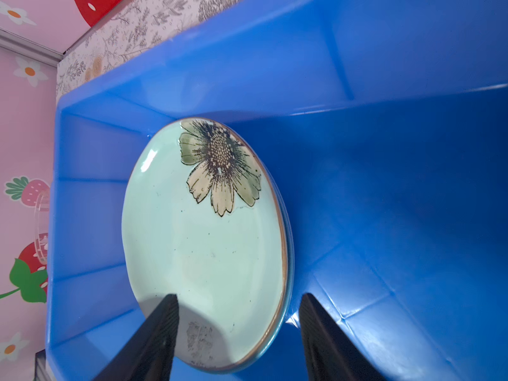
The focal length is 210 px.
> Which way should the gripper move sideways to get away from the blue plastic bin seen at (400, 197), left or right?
left
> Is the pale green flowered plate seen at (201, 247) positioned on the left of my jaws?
Yes
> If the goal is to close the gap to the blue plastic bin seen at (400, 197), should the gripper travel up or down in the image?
up
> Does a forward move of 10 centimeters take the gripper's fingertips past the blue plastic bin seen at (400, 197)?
Yes
